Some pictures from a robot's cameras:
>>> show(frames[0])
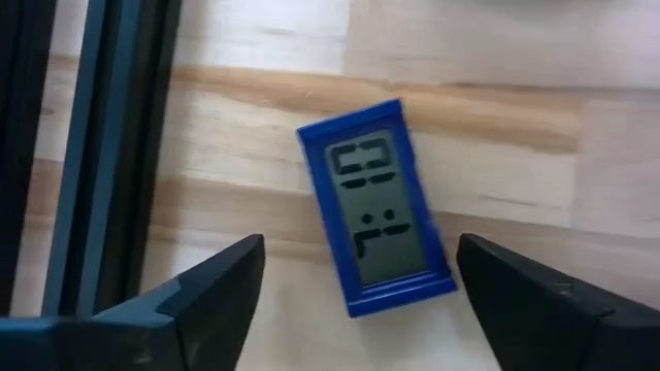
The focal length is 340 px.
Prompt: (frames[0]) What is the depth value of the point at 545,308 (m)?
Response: 0.069 m.

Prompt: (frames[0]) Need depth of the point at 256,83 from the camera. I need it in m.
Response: 0.124 m.

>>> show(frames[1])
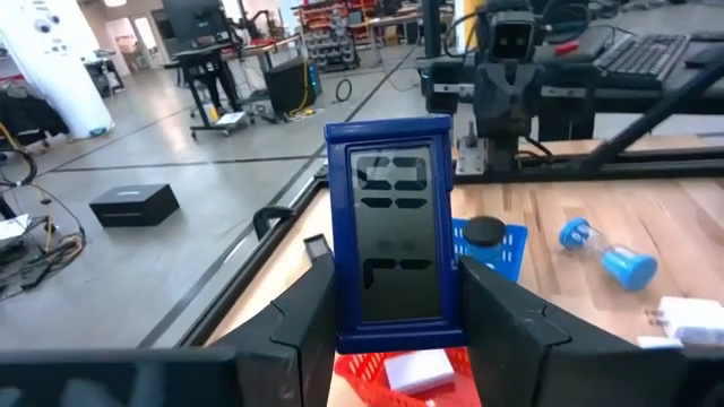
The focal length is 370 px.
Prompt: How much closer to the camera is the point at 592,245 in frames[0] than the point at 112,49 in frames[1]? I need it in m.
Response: 5.287 m.

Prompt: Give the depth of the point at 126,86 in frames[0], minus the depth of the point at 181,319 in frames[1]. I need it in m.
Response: -1.642 m.

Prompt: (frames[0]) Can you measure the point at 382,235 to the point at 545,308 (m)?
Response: 0.048 m.

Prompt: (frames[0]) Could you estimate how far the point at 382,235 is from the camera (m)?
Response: 0.105 m.

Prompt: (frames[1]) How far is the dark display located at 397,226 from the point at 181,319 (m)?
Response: 1.954 m.

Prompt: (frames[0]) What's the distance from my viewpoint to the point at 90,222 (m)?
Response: 0.109 m.

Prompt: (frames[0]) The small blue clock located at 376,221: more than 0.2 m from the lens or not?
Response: Nope.

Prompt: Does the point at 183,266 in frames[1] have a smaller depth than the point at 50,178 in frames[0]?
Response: Nope.

